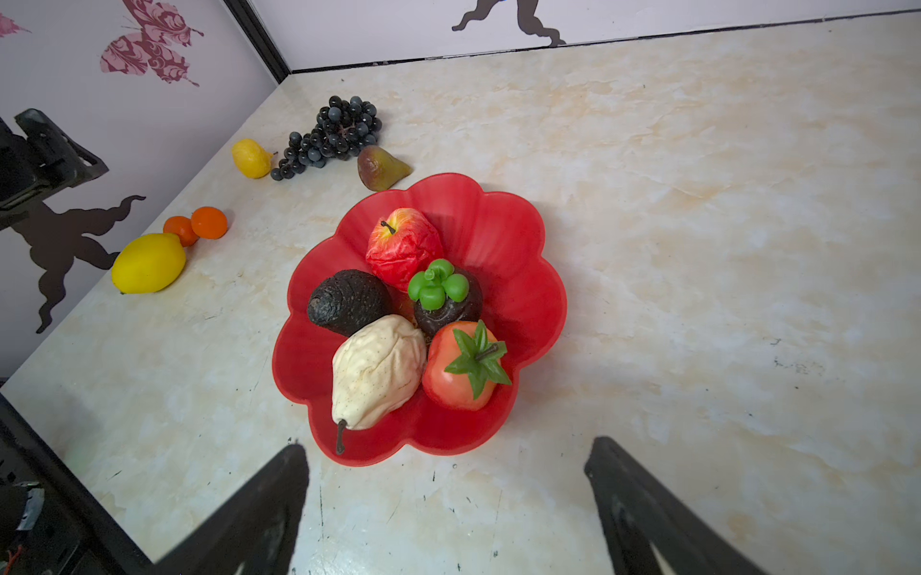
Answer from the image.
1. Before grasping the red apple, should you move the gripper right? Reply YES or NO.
NO
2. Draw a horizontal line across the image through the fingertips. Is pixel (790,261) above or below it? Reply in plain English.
In the image, pixel (790,261) is above the fingertips.
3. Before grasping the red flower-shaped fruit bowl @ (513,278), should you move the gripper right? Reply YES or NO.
YES
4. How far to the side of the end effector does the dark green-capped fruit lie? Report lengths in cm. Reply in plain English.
0.4 cm left, roughly.
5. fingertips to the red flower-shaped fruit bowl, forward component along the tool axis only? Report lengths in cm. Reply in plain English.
19.3 cm more.
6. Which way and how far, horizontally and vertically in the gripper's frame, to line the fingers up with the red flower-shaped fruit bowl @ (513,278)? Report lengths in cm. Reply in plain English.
You'd move 5.5 cm right and 4.0 cm down.
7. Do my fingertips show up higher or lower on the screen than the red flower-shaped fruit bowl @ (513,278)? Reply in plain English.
The fingertips are lower in the photo.
